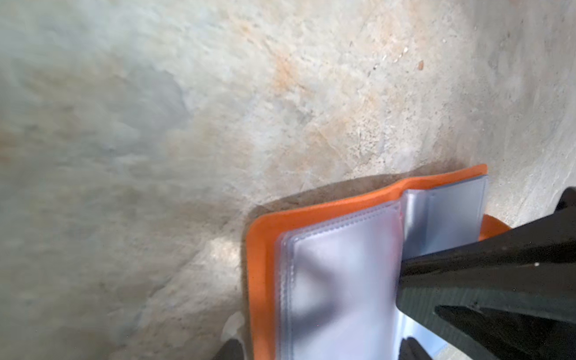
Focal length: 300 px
1. Identify the one closer to the camera: point column 223, row 203 or point column 360, row 302.
[A] point column 360, row 302
[B] point column 223, row 203
B
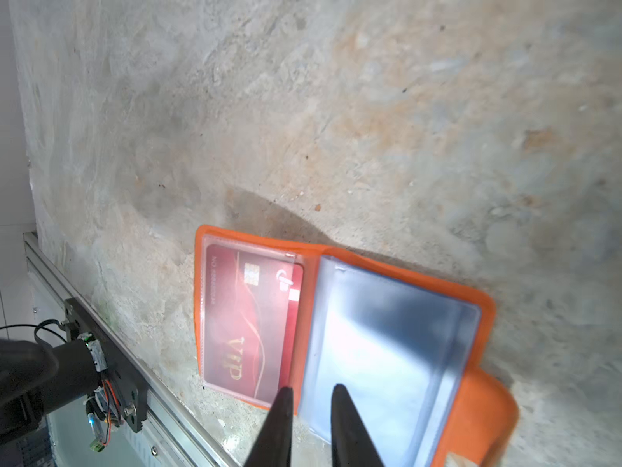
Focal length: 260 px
2. Identify the one closer to the camera: point column 465, row 84 or point column 371, row 431.
[A] point column 371, row 431
[B] point column 465, row 84
B
